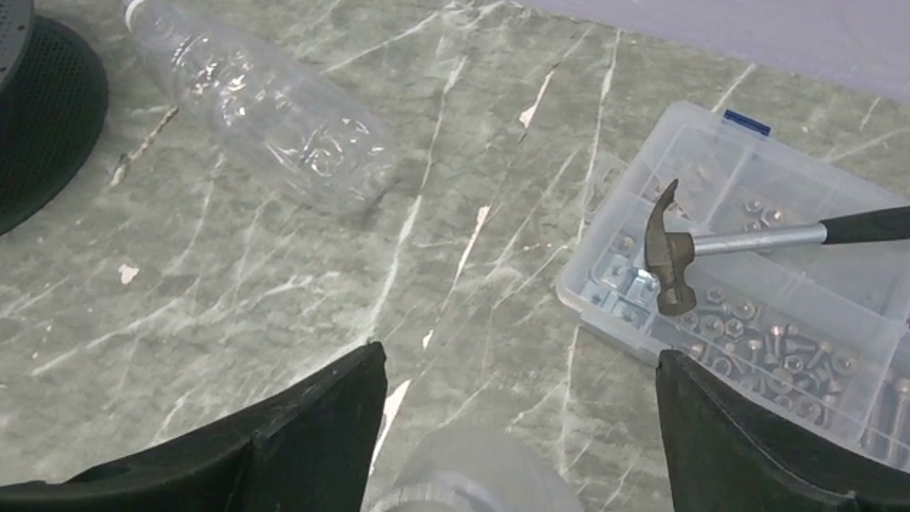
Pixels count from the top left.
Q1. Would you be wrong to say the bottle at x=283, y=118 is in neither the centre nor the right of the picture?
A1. no

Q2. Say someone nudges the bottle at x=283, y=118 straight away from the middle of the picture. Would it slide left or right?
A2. left

